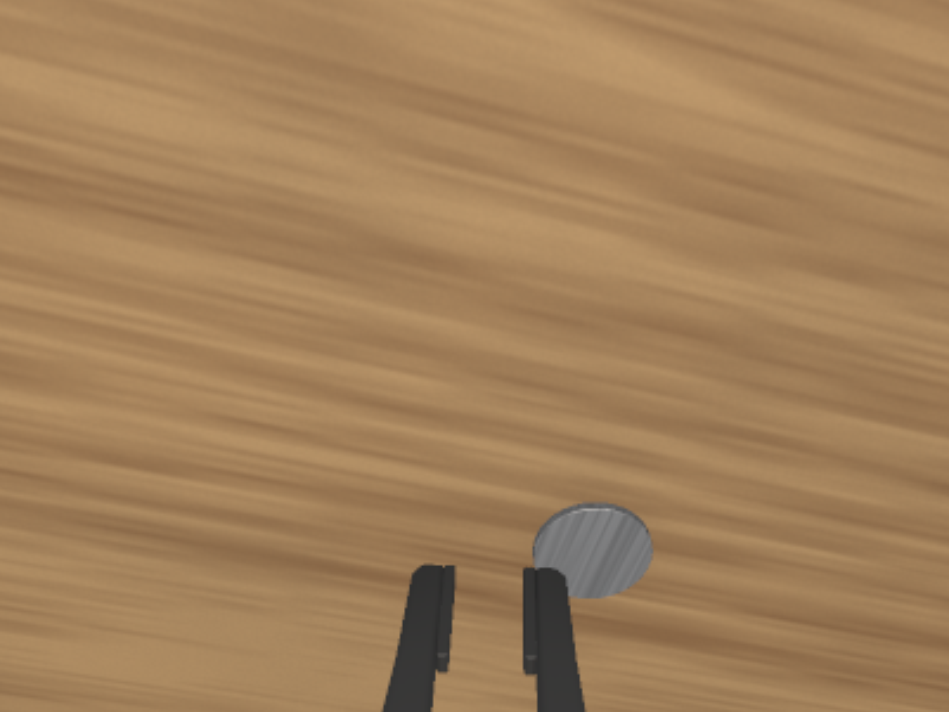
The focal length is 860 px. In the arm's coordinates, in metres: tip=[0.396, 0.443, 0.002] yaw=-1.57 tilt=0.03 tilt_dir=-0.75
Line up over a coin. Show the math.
Coin: at (595, 549)
Where the gripper would land: (489, 543)
Gap right in the picture ≈ 0.019 m
Gap up in the picture ≈ 0.000 m
Picture right, in the arm's axes = (cos(yaw), sin(yaw)) = (cos(-1.57), sin(-1.57)) = (0.001, -1.000)
Picture up, in the arm's axes = (-sin(yaw), cos(yaw)) = (1.000, 0.001)
Move = gap right × picture right + gap up × picture up = 0.019 × (0.001, -1.000) + 0.000 × (1.000, 0.001) = (0.000, -0.019) m
Target = tip + move = (0.396, 0.443) + (0.000, -0.019) = (0.396, 0.424) m
Length of the move = √(0.000² + (-0.019)²) = 0.019 m
Lined up before the move (within 0.02 m)? 0.019 < 0.02, so yes
